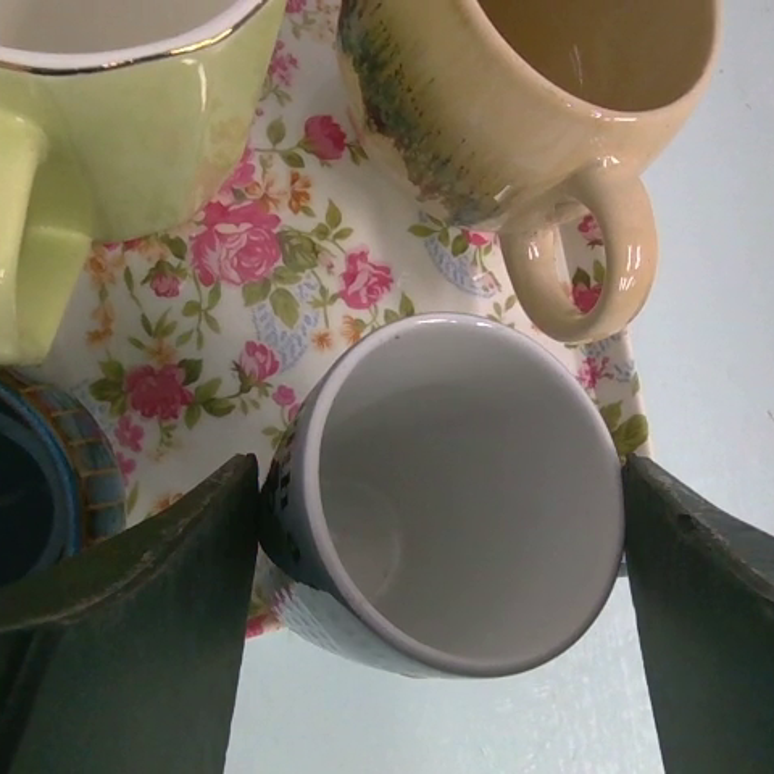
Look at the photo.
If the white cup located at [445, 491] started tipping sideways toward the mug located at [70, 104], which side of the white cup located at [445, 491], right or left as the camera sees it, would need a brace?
Left.
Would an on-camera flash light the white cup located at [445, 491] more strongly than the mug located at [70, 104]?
No.
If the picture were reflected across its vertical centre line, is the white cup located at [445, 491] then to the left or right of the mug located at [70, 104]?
Left.
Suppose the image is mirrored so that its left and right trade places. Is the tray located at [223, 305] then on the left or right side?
Right.
